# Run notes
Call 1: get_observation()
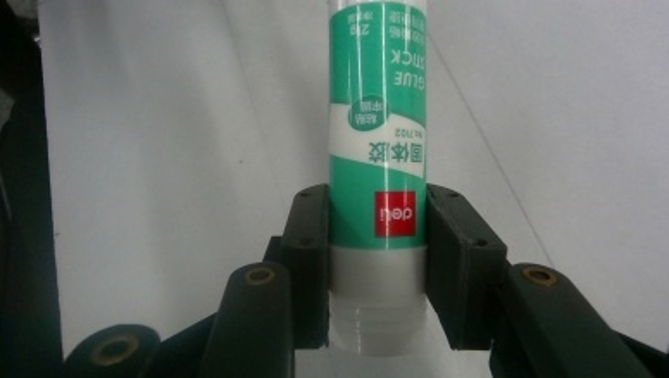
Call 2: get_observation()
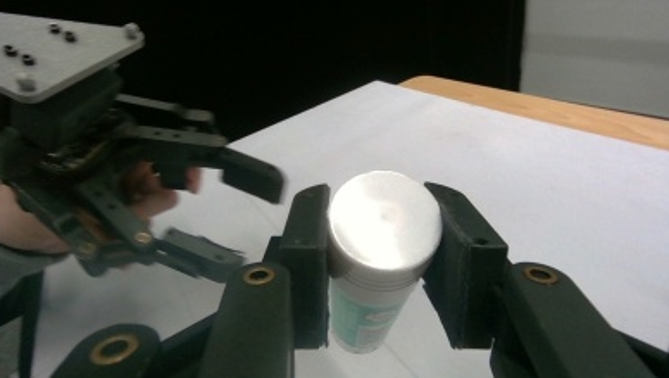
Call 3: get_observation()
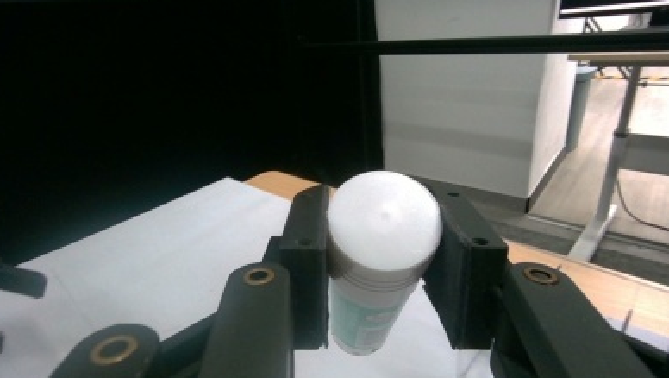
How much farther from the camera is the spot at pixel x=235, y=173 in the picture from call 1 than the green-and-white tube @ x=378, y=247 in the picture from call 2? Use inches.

3.4 inches

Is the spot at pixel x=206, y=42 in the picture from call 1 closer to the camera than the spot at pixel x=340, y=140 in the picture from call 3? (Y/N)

Y

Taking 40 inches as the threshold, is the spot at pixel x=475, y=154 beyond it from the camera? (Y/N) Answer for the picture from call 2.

N

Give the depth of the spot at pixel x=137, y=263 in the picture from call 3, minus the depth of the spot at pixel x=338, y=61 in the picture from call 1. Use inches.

15.5 inches

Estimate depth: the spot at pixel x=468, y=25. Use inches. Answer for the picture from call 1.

7.0 inches

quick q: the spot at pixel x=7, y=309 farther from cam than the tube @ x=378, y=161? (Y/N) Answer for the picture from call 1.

Y

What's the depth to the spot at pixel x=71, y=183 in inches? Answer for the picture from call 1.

7.2 inches

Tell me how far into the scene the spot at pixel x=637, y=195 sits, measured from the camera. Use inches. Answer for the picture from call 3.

63.1 inches

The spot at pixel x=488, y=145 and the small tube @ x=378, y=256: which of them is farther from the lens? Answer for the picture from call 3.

The spot at pixel x=488, y=145

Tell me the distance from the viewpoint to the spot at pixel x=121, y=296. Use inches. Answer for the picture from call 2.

12.1 inches

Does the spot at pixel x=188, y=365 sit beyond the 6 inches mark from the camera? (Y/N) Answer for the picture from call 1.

N

